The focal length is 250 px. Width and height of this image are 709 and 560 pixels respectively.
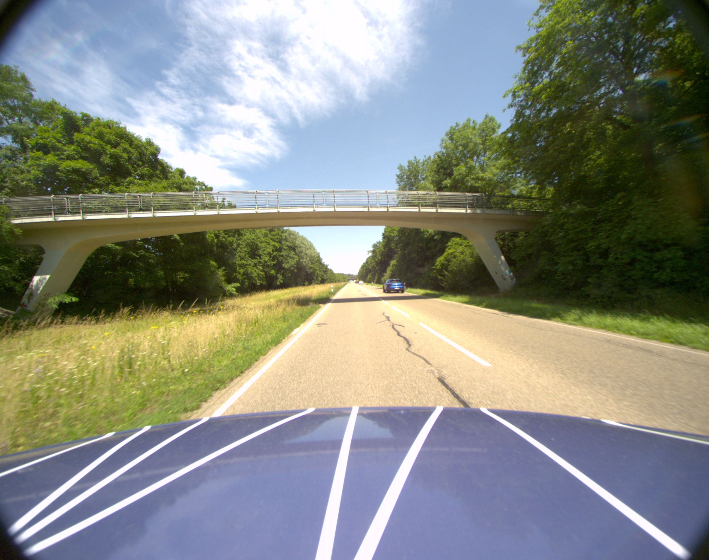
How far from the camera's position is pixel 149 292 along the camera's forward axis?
24.9 meters

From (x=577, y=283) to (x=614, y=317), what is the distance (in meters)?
4.32

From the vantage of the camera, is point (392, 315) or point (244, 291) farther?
point (244, 291)

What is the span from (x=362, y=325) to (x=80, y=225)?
16459mm

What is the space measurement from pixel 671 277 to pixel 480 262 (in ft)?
45.7

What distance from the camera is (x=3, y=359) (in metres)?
7.08

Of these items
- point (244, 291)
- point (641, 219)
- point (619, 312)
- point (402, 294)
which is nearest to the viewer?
point (641, 219)

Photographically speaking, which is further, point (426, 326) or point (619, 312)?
point (619, 312)

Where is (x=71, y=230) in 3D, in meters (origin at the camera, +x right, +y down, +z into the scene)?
(-15.80, -2.90, 13.82)

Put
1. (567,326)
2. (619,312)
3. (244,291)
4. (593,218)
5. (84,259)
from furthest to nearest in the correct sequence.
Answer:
1. (244,291)
2. (84,259)
3. (593,218)
4. (619,312)
5. (567,326)

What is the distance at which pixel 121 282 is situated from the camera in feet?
60.5

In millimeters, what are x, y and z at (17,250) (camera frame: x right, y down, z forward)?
(-16861, -1623, 12410)

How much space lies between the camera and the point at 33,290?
1675 cm

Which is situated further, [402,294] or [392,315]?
[402,294]

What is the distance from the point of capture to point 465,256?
22.1 metres

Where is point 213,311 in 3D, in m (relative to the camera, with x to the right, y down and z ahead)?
(-9.90, 2.00, 17.29)

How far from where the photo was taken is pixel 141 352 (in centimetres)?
542

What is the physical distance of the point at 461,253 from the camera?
24701 millimetres

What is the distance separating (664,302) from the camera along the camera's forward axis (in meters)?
8.91

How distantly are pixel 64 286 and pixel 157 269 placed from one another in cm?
473

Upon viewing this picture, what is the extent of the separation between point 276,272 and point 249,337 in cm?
4379

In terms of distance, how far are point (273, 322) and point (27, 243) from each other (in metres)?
15.1

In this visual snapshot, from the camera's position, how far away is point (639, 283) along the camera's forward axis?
10008 mm
